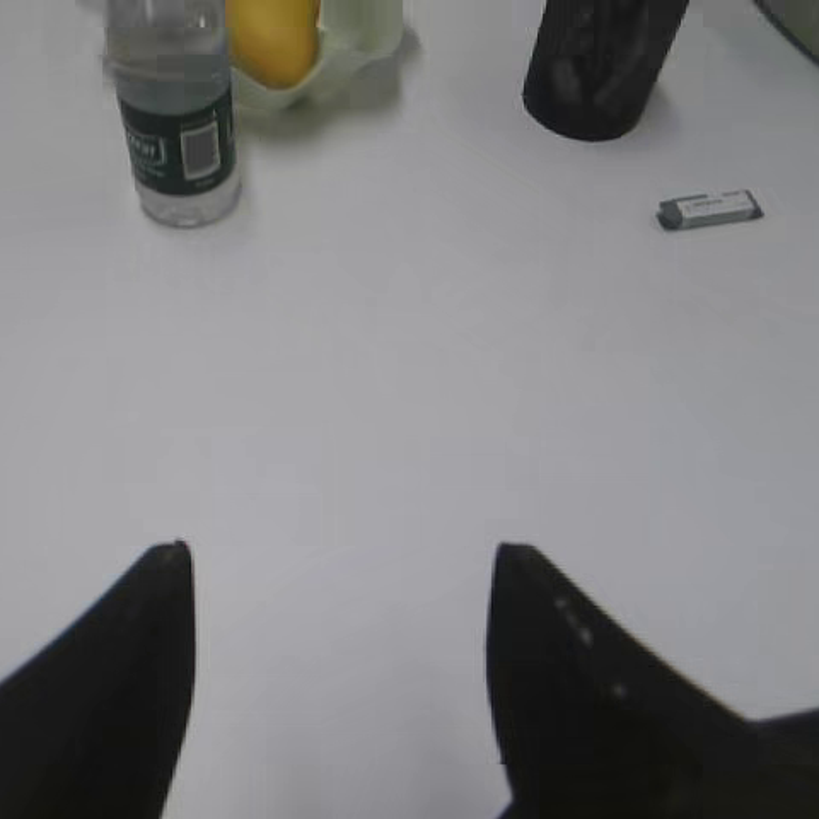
What is the bottle located at (168, 52)'s position relative to the fingertips, in the tool frame? Report lengths in inches. No need to be exact.
Left by 3 inches, up by 3 inches and forward by 12 inches.
